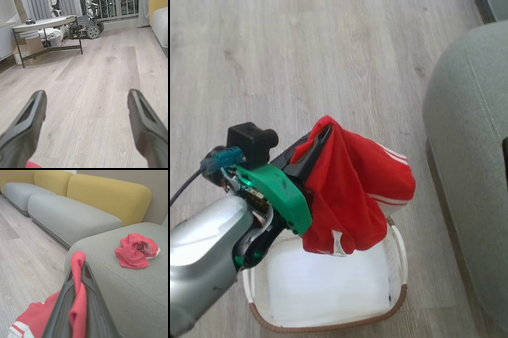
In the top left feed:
- How far apart are the point at [18, 36] and the point at [45, 21] in real space, point to point, in m? Number only.
= 0.37
- How far apart are the point at [135, 6] and the point at [130, 6] in real space, point to point, in m? Number only.
= 0.10
- How far apart are the point at [167, 21] and the point at [82, 64] in real space, point to point, in m? Number only.
= 0.89
- checking depth order, the point at [45, 21] or the point at [49, 30] nearer the camera?
= point at [45, 21]
- Camera-to-point at [18, 36] range, in m? Number only.
= 2.34
- Say which is nearer to the lens: the point at [82, 64] or the point at [135, 6].
= point at [82, 64]
- Hey, which is nearer the camera, the point at [130, 6] or the point at [167, 21]?
= point at [167, 21]
